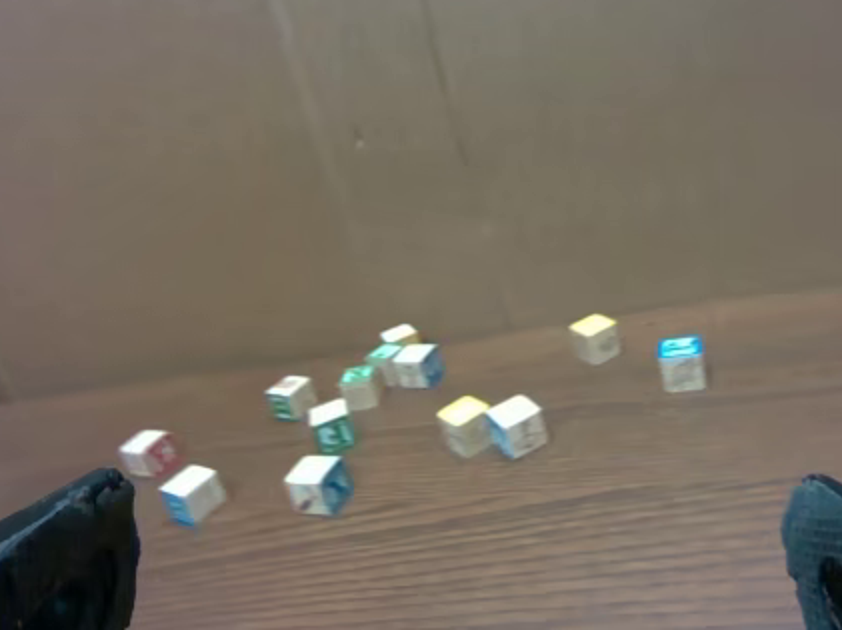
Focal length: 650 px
> If a reach ended at the whitish cube at 519,433 instead of the small letter cube at 679,353, which way must the arm go to fix it, left or right?
Right
> To push the whitish cube at 519,433 toward the small letter cube at 679,353, which side of the whitish cube at 519,433 does my hand go on, left or right, from the camera's view?
Left
